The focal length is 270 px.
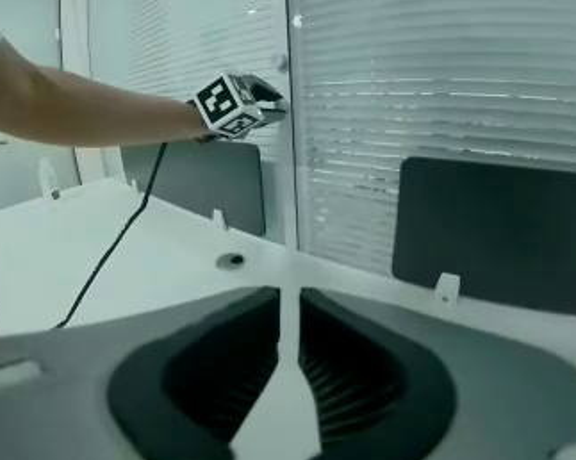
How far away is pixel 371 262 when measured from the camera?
0.54 m

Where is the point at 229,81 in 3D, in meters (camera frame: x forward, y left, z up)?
(0.316, 0.081, 0.195)

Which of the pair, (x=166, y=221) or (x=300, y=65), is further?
(x=166, y=221)

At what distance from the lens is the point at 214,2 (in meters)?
0.47

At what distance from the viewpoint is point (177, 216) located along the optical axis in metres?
0.78

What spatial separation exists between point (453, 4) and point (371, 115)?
0.22 m

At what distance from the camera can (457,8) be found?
10.38 inches

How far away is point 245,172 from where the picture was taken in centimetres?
59.9

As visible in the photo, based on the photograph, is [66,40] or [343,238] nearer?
[343,238]

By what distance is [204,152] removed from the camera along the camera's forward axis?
25.75 inches

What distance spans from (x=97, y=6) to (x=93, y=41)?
6.87 inches

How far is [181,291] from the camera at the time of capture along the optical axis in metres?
0.52

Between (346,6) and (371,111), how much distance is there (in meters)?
0.19

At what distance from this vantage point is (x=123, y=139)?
0.32 m

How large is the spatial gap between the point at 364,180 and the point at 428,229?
0.14 m

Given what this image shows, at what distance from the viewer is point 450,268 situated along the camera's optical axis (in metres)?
0.42

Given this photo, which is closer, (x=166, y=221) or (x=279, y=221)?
(x=279, y=221)

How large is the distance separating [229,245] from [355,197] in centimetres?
32.3

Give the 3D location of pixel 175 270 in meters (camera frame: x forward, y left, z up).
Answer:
(0.574, 0.240, -0.094)

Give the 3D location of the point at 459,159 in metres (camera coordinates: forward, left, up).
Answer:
(0.368, -0.268, 0.097)

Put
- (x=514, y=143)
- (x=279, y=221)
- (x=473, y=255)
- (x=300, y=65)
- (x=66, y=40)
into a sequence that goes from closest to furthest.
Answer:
(x=514, y=143), (x=473, y=255), (x=300, y=65), (x=279, y=221), (x=66, y=40)

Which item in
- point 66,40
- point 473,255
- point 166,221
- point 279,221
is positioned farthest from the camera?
point 66,40

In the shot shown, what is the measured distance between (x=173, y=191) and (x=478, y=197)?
0.80 metres
